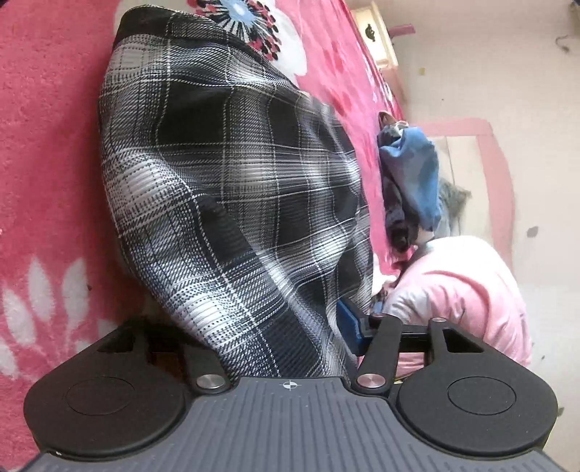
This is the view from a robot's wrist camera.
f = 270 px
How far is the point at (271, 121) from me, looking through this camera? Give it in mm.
Around 132 mm
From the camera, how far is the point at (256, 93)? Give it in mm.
Around 118 mm
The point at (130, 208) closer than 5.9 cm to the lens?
No
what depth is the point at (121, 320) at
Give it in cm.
Around 9.2 cm
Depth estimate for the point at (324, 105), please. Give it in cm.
Around 21.4 cm
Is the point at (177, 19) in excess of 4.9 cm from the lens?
Yes
